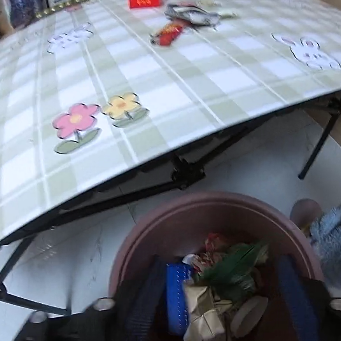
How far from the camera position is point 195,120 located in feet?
0.563

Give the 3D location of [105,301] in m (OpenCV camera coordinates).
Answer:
(-0.027, 0.047, 0.078)

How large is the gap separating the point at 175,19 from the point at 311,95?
20.9 cm

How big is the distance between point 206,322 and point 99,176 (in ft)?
0.979

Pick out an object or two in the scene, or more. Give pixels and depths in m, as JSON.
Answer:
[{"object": "crumpled beige paper wad", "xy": [205, 316], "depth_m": 0.319}, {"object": "white disc-like lid", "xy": [250, 312], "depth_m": 0.335}, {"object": "blue carton", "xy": [178, 297], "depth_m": 0.335}, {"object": "round dark-red plastic waste bin", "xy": [219, 206], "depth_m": 0.309}, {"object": "green-and-red wrapper", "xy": [240, 268], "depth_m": 0.325}]

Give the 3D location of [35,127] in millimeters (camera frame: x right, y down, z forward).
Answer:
(-123, -41, 189)

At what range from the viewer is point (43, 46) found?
307 mm

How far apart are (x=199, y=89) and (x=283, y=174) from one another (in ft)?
1.991

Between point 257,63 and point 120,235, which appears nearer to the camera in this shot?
point 257,63

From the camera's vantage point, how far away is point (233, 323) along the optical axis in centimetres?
33.4

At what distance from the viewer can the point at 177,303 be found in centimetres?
32.9

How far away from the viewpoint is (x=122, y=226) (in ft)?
2.146

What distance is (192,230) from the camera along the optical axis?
346mm

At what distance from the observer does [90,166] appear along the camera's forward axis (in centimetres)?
15.6

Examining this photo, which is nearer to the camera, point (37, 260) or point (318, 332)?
point (318, 332)

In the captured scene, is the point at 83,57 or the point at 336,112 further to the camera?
the point at 336,112

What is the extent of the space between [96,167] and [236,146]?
67.7 centimetres

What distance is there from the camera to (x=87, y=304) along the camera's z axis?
0.535 meters
